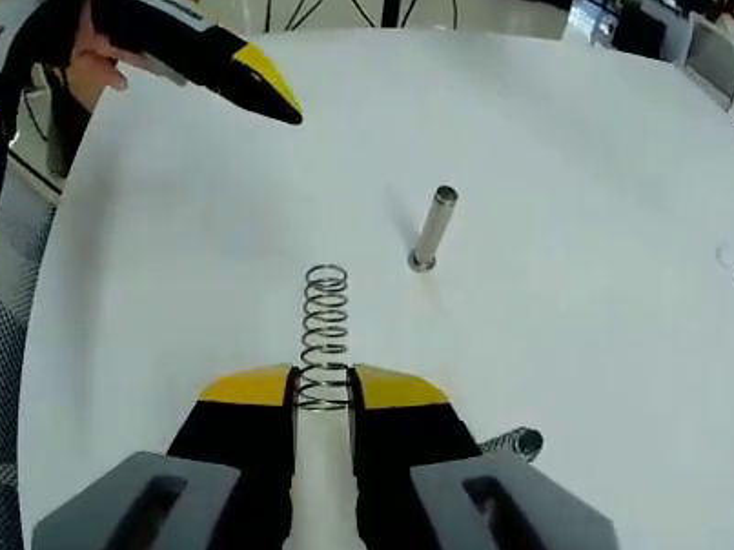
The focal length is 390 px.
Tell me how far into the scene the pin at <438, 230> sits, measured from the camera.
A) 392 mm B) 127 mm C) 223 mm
C
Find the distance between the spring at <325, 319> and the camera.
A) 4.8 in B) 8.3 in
B
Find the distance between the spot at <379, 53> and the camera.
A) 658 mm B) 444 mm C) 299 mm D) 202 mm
B
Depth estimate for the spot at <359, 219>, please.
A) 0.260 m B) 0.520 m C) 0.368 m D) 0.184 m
A
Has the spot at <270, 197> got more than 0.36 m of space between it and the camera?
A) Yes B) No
B
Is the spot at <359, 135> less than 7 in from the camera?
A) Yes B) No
B
